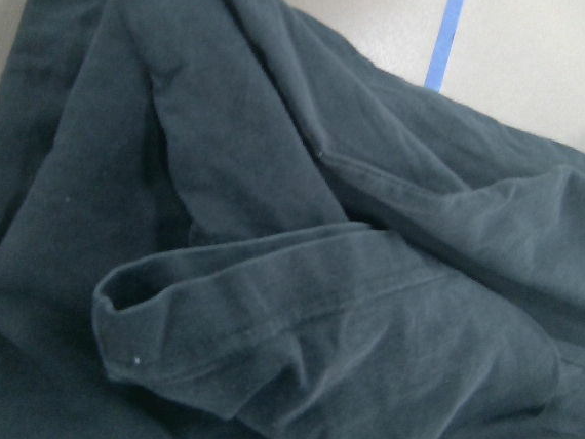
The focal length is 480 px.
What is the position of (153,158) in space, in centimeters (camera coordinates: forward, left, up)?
(18.3, 5.3, 2.3)

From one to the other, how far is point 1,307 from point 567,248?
0.850 ft

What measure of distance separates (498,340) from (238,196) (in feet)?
0.439

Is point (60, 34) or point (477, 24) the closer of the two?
point (60, 34)

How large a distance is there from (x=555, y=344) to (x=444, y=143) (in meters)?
0.118

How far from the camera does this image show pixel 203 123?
0.179 m

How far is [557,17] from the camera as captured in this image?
303mm

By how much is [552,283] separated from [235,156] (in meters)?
0.175

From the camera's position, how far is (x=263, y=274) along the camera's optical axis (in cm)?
16.3

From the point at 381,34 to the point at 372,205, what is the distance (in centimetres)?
9.8

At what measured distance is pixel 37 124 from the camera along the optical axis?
0.172 metres

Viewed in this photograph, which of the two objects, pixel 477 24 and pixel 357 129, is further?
pixel 477 24

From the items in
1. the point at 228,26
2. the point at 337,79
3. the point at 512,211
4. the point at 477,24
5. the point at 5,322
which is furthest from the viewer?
the point at 477,24

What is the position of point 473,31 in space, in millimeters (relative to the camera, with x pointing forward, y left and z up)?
(272, -104, 108)

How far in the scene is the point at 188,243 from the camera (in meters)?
0.184

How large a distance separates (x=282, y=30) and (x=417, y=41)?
0.095 meters

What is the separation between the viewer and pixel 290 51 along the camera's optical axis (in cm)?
19.3

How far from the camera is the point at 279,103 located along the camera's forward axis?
18.5 cm

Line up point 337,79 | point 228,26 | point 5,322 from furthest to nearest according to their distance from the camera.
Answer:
point 337,79 → point 228,26 → point 5,322

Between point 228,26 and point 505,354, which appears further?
point 505,354

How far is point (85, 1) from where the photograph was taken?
0.181m

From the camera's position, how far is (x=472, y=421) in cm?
22.0

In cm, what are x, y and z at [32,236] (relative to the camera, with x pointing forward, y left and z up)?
(16.1, 8.8, -0.6)
